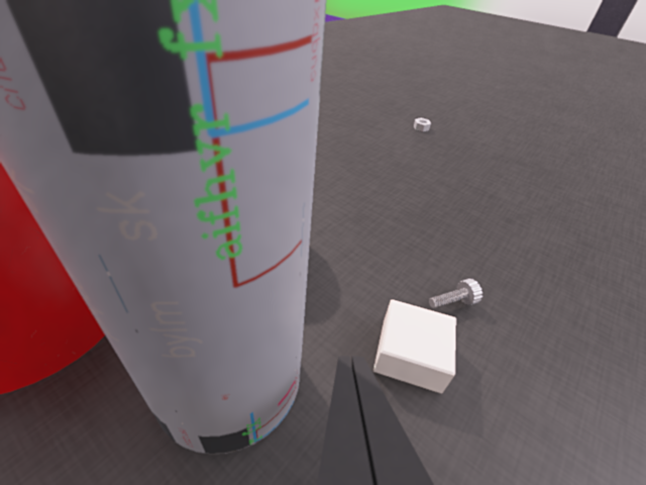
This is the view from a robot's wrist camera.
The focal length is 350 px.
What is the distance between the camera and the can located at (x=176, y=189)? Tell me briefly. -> The estimated depth of the can located at (x=176, y=189) from the camera is 4.5 cm.
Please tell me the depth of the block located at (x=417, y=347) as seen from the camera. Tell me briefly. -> The block located at (x=417, y=347) has a depth from the camera of 13.2 cm.
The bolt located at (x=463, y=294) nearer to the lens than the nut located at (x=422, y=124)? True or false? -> true
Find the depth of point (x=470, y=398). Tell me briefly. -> Along the camera's viewing axis, point (x=470, y=398) is 13.6 cm out.
